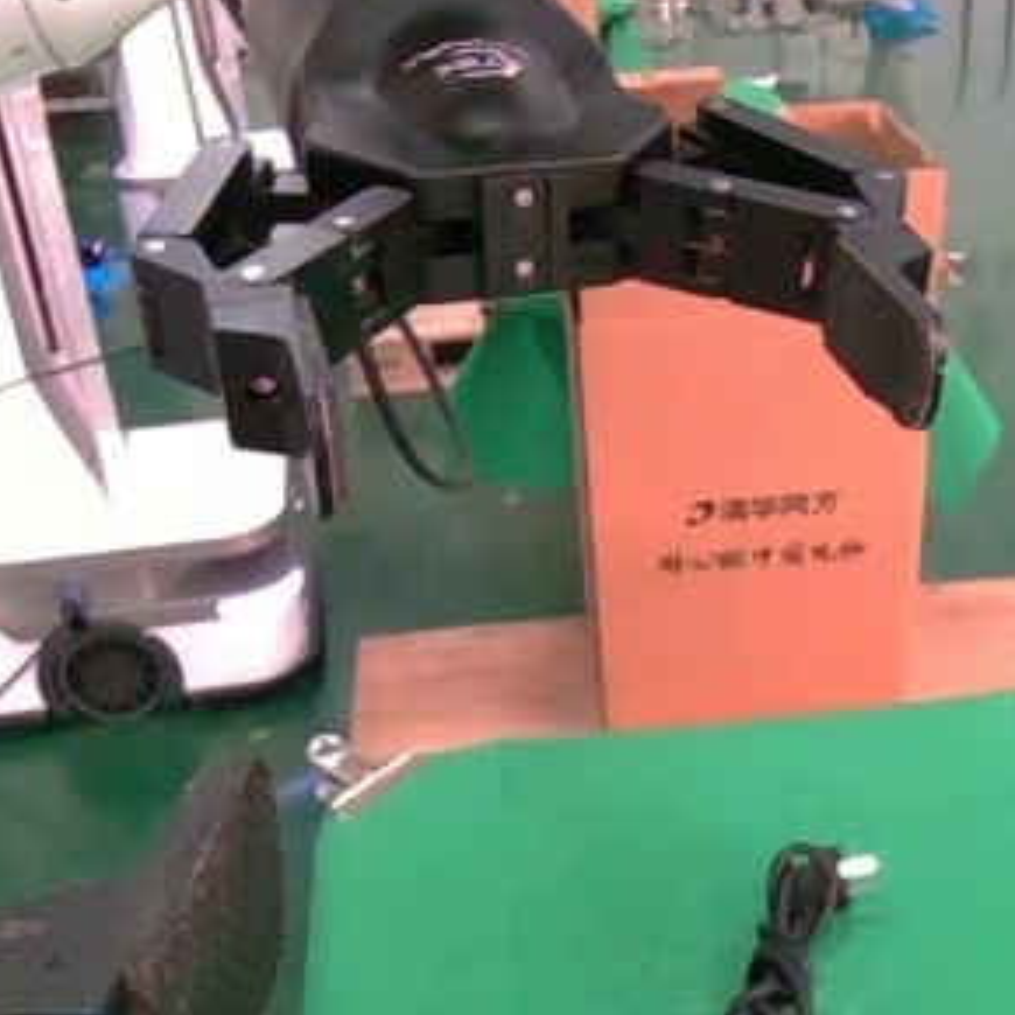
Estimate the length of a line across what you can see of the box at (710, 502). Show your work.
Real size ≈ 39.2 cm
Opposite edges: (584, 507), (927, 494)
Apparent size = √((927 - 584)² + (507 - 494)²) = 343 px
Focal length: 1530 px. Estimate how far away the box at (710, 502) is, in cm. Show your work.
Depth = focal length · real size / apparent size = 1530 · 39.2 / 343 = 174.9 cm
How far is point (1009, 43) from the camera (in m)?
4.966
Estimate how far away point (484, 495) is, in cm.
264.6
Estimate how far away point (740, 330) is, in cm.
160.7
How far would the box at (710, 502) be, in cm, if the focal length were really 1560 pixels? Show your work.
Depth = focal length · real size / apparent size = 1560 · 39.2 / 343 = 178.3 cm
